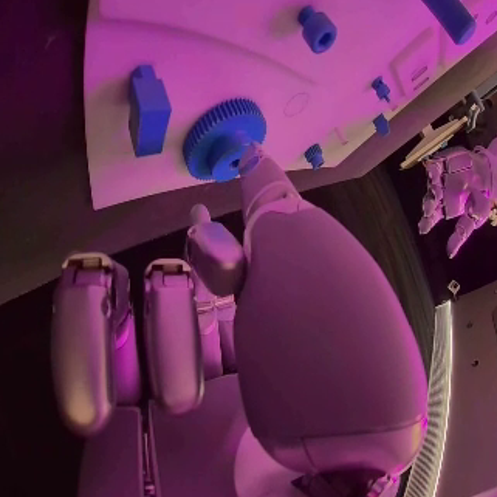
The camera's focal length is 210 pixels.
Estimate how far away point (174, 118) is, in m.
0.104
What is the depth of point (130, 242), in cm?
22.3
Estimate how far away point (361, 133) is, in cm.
28.1
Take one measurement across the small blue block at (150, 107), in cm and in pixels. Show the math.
Real size: about 3.2 cm
Edges: (150, 65), (150, 155)
Size in the image = 155 - 65 = 90 px
